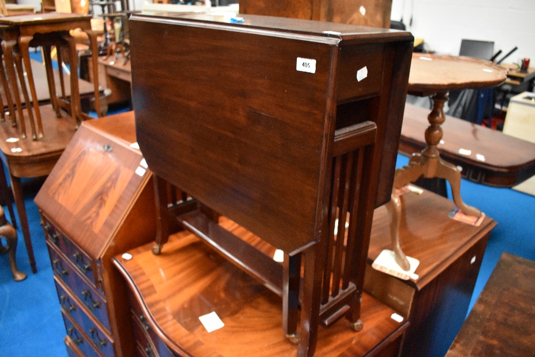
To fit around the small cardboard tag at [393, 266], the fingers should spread 0.07 m.
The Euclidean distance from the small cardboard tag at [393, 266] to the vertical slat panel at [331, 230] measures 0.42 m.
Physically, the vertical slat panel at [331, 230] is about 0.33 m in length.
